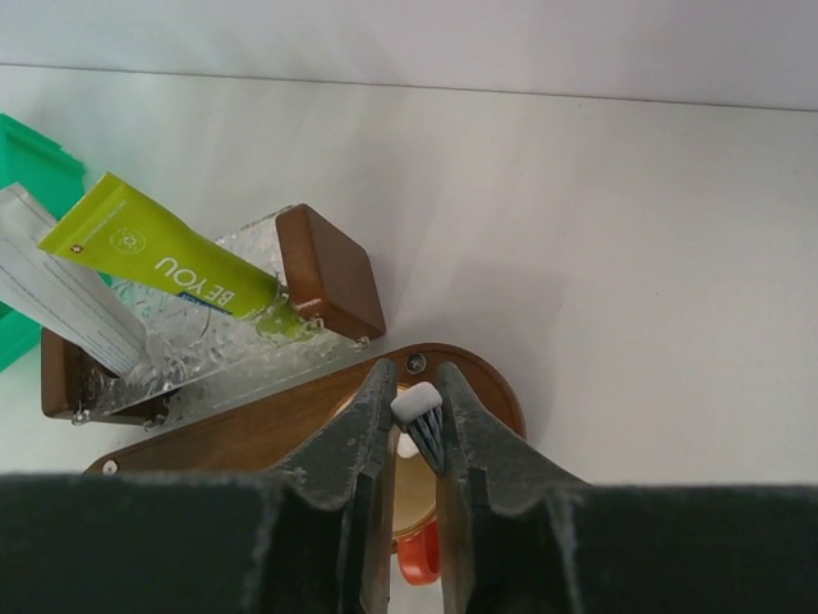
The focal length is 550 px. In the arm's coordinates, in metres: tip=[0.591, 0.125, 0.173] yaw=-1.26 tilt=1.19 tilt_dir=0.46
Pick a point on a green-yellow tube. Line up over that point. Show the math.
Green-yellow tube: pixel (119, 236)
Going straight down, the gripper lands at: (526, 413)
Error right in the picture ≈ -0.141 m
Error up in the picture ≈ 0.067 m
Picture right, in the arm's axes = (cos(yaw), sin(yaw)) = (cos(-1.26), sin(-1.26)) = (0.306, -0.952)
Picture up, in the arm's axes = (-sin(yaw), cos(yaw)) = (0.952, 0.306)
Move = error right * picture right + error up * picture up = -0.141 * (0.306, -0.952) + 0.067 * (0.952, 0.306) = (0.021, 0.155) m
New position = tip + move = (0.591, 0.125) + (0.021, 0.155) = (0.612, 0.280) m
Distance to move = sqrt(0.021^2 + 0.155^2) = 0.156 m
Already lined up (within 0.02 m)? 0.156 >= 0.02, so no
